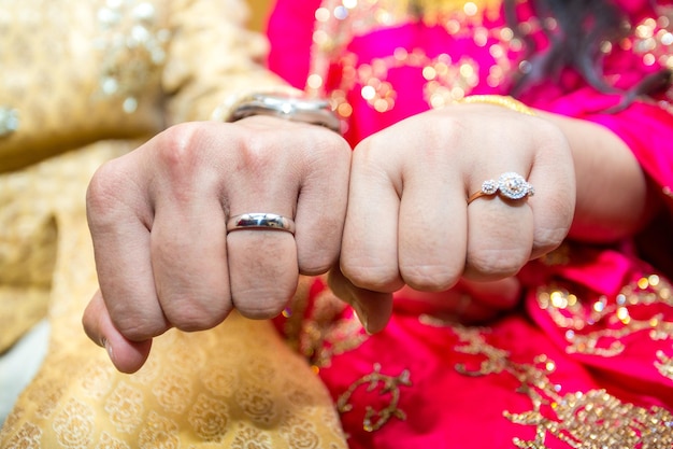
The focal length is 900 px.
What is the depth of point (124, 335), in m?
0.332
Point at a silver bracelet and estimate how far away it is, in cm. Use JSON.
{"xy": [286, 109], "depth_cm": 38.1}
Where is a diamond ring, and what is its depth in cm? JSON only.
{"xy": [504, 187], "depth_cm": 31.0}
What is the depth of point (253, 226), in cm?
31.3
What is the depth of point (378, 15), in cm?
54.6
